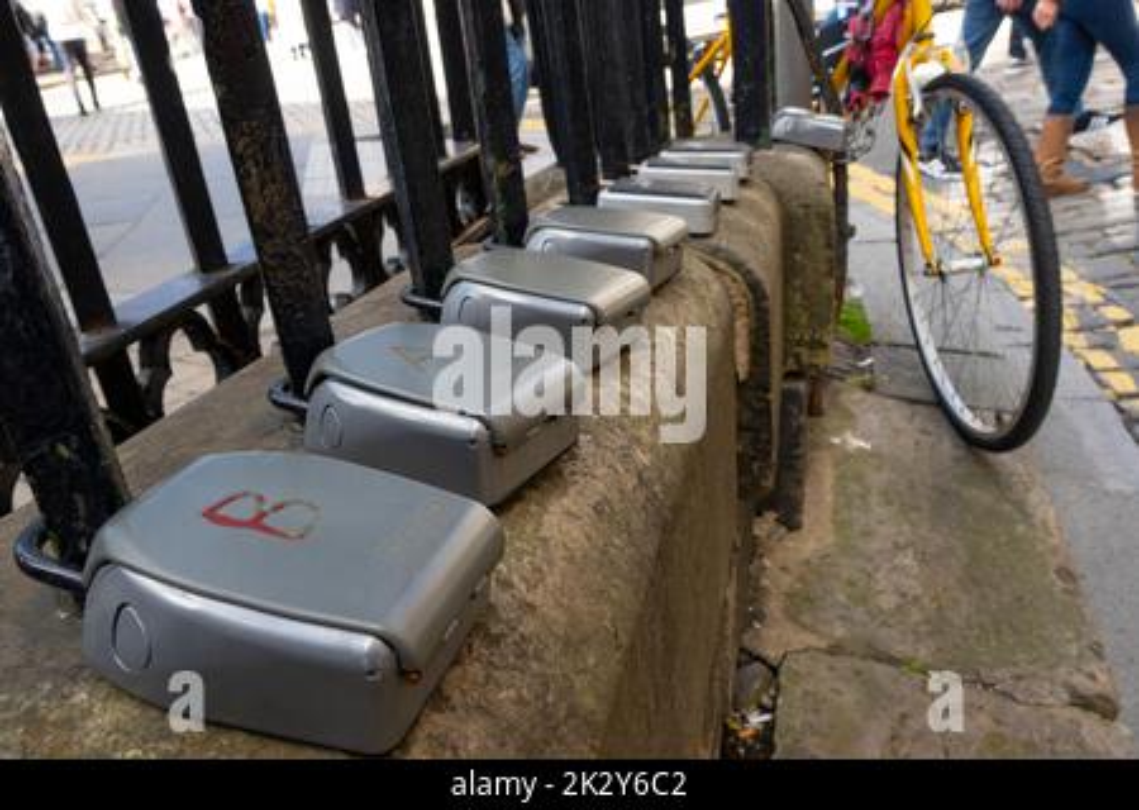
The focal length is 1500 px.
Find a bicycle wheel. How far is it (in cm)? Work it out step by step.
Position in the image: (973, 292)
Edge pixels: (968, 79), (998, 449)
Size in the image = √((998 - 968)² + (449 - 79)²) = 371 px
Physical size ≈ 70.9 cm
Depth = focal length × physical size / size in the image = 1500 × 70.9 / 371 = 286.7 cm
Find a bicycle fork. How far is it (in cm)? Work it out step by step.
Position in the image: (914, 173)
Edge pixels: (904, 56), (973, 269)
Size in the image = √((973 - 904)² + (269 - 56)²) = 224 px
Physical size ≈ 43.1 cm
Depth = focal length × physical size / size in the image = 1500 × 43.1 / 224 = 288.6 cm
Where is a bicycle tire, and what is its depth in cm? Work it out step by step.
Position in the image: (1039, 261)
Edge pixels: (978, 79), (1013, 449)
Size in the image = √((1013 - 978)² + (449 - 79)²) = 372 px
Physical size ≈ 61.0 cm
Depth = focal length × physical size / size in the image = 1500 × 61.0 / 372 = 246.0 cm
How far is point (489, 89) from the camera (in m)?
1.873
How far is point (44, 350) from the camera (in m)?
1.432
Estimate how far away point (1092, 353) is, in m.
2.958
